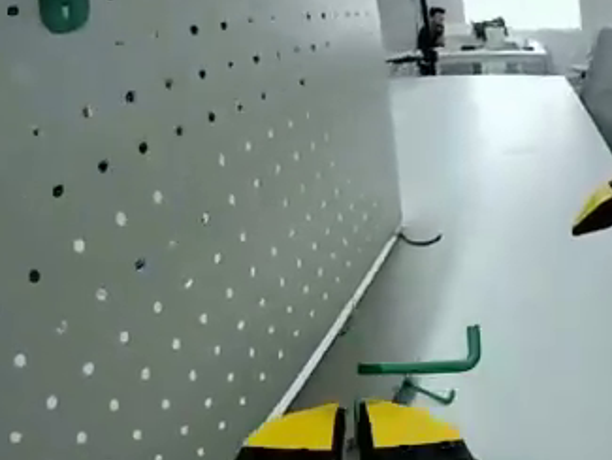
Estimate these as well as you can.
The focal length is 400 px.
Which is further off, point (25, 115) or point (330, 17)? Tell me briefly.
Comparing point (330, 17) and point (25, 115), the more distant object is point (330, 17).
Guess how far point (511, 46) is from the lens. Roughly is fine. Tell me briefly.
The distance from the camera to point (511, 46) is 119in.
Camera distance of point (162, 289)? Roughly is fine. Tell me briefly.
Point (162, 289) appears at a camera distance of 8in.
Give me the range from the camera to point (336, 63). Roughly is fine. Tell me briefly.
The distance between the lens and point (336, 63) is 13in.
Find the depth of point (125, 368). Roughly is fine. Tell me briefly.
Point (125, 368) is at a depth of 7in.
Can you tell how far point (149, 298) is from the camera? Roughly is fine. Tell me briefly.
Point (149, 298) is at a depth of 8in.
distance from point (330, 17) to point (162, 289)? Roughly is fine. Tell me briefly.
The distance from point (330, 17) to point (162, 289) is 11in.
